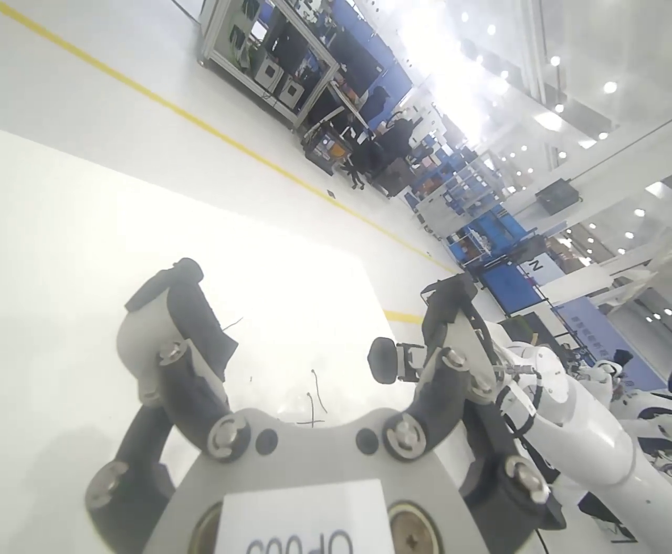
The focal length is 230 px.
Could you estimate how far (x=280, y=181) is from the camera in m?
2.260

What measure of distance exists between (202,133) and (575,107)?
6.497 meters

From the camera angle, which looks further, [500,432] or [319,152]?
[319,152]

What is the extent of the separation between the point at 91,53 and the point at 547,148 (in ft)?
22.875

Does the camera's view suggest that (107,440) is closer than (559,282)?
Yes

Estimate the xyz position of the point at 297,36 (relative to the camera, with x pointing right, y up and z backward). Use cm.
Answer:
(-28.4, 262.1, -256.7)

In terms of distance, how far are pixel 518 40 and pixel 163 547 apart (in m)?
6.812

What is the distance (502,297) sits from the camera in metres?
5.336

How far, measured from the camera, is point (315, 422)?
415 millimetres

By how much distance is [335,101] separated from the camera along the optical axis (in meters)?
2.874

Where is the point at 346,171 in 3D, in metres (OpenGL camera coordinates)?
(0.375, 1.662, -3.733)

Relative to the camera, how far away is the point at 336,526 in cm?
4.5

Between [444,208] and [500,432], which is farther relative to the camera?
[444,208]

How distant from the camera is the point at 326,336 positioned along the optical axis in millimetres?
555

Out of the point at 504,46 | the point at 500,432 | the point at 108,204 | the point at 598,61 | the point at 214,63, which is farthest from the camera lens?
the point at 504,46

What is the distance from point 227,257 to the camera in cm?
48.0

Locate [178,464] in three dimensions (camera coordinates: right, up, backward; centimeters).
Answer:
(-16.8, -21.9, -27.2)

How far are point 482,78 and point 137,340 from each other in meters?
6.732

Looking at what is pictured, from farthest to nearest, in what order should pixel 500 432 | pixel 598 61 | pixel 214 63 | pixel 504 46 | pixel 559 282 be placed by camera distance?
pixel 559 282 → pixel 504 46 → pixel 598 61 → pixel 214 63 → pixel 500 432

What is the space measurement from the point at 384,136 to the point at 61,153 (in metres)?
4.063

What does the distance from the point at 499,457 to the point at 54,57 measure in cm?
237.3

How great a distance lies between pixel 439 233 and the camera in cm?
553.1

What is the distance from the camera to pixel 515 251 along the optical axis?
16.777ft
